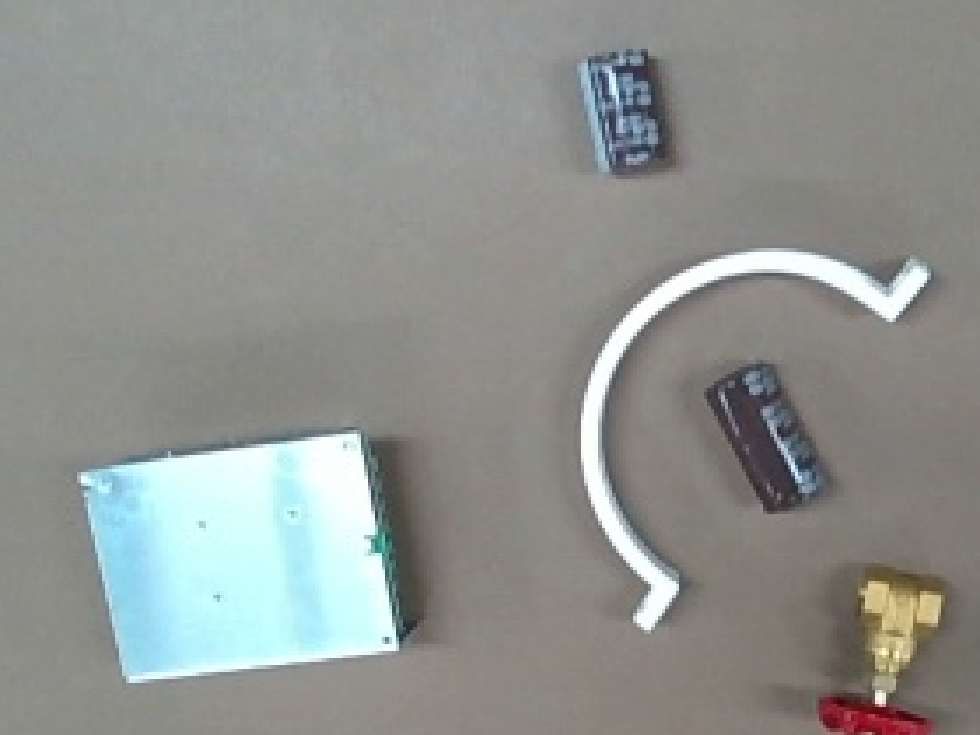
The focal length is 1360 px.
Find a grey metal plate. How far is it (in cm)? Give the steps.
Location: (246, 554)
Endpoints: (102, 580), (386, 538)
Span in the image = sqrt((386 - 102)^2 + (580 - 538)^2) = 287 px
Actual span ≈ 13.2 cm
Depth = focal length * actual span / span in the image = 1360 * 13.2 / 287 = 62.6 cm
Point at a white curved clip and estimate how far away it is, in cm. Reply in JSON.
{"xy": [890, 299], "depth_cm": 57.3}
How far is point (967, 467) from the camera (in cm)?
60.4
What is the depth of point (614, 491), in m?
0.618
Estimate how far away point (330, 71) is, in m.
0.595
